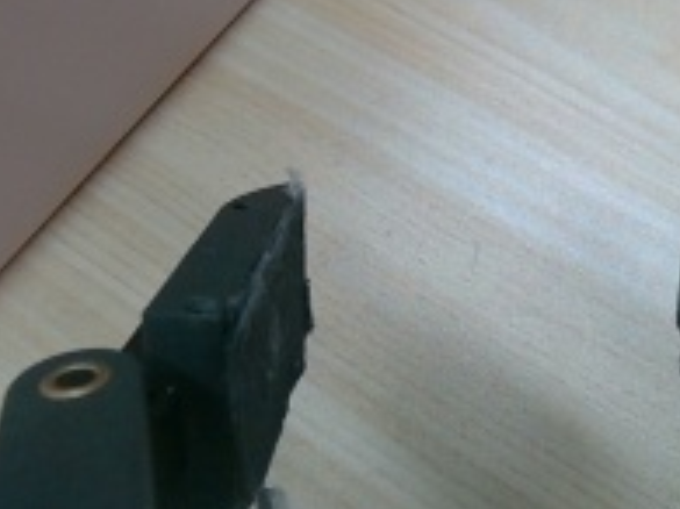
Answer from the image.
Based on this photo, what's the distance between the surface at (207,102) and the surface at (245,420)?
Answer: Looks like 9.9 cm.
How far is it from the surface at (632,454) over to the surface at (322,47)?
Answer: Somewhere around 10.2 cm.
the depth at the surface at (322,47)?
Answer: The surface at (322,47) sits about 16.4 cm away.
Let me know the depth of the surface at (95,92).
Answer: Looks like 14.4 cm.
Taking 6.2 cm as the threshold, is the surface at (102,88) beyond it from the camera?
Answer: Yes
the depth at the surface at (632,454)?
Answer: Around 12.4 cm.
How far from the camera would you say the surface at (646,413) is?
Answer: Its depth is about 12.6 cm.
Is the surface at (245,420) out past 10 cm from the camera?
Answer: No
